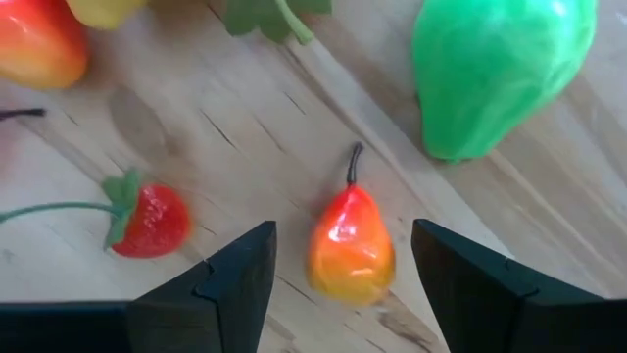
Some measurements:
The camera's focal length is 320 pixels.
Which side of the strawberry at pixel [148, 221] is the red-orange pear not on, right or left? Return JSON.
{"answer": "left"}
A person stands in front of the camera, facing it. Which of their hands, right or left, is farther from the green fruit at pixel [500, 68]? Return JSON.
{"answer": "right"}
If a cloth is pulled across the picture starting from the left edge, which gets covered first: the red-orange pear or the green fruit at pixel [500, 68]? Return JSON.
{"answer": "the red-orange pear"}
